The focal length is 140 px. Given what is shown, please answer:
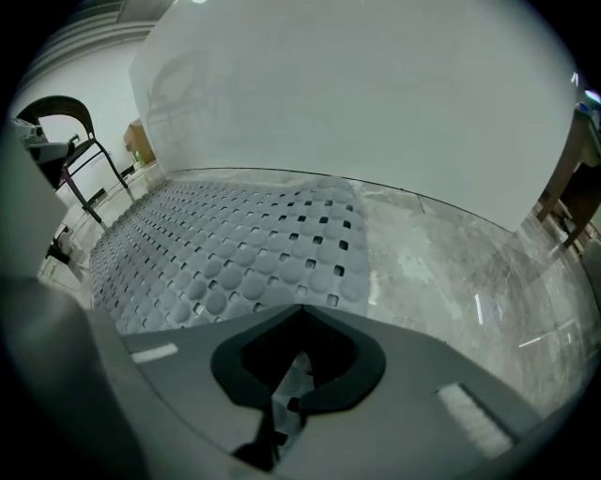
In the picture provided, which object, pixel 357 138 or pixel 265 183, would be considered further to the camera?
pixel 265 183

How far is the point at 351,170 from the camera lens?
256 millimetres

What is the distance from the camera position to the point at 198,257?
0.460 feet

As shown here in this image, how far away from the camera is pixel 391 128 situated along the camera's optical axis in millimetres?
177

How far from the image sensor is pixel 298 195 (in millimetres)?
205

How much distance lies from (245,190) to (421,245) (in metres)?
0.27

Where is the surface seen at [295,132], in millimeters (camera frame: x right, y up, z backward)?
(-15, 204, -241)

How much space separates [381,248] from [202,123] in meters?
0.51

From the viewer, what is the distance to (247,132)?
26.9cm

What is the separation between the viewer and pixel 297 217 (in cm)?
16.6

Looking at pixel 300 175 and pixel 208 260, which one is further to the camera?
pixel 300 175

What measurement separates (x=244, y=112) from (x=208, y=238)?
11.13 inches

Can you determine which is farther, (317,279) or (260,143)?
(260,143)

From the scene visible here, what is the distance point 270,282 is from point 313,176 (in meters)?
0.23

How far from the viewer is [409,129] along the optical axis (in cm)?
16.4

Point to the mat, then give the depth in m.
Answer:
(234, 253), 0.142 m

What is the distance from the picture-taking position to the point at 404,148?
18.9cm

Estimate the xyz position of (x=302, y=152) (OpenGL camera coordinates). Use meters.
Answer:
(-0.001, 0.174, -0.266)
